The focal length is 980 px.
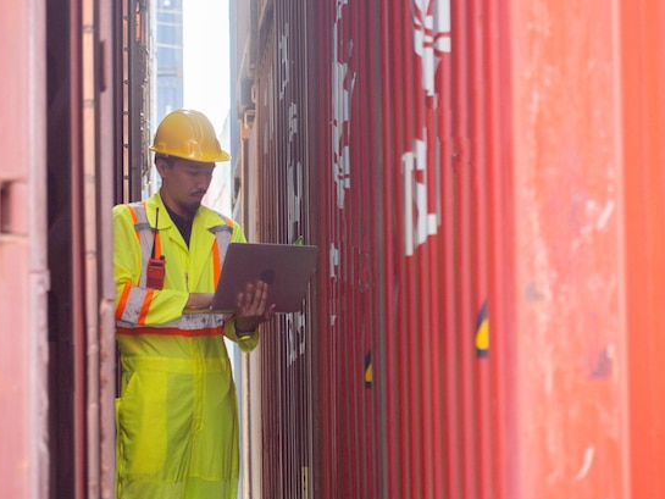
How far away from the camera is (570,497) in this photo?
257 cm

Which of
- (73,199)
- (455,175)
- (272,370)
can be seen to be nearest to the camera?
(73,199)

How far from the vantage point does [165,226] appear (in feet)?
15.9

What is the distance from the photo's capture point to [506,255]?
2611 millimetres

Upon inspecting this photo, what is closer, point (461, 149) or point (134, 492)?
point (461, 149)

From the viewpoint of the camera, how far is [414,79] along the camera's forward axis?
10.7 ft

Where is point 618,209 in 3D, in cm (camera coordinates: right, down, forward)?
(78, -11, 270)

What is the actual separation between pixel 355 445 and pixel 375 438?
42 centimetres

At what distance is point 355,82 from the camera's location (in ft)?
13.7

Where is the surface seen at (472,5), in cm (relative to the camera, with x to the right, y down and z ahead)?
(40, -69, 277)

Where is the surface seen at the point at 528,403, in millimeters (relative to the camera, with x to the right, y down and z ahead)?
(512, 400, 2565)

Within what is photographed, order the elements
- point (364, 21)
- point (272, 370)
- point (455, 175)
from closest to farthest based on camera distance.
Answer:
point (455, 175)
point (364, 21)
point (272, 370)

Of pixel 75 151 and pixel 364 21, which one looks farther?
pixel 364 21

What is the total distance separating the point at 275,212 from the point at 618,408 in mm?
5165

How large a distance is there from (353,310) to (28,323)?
2258 millimetres

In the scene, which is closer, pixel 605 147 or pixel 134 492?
pixel 605 147

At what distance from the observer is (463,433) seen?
2830 mm

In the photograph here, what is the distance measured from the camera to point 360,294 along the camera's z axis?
4.10 meters

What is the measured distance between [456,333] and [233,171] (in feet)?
37.6

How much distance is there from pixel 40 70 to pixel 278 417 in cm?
522

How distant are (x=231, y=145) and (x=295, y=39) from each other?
8.12m

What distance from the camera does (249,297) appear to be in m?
4.58

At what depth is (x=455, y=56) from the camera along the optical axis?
115 inches
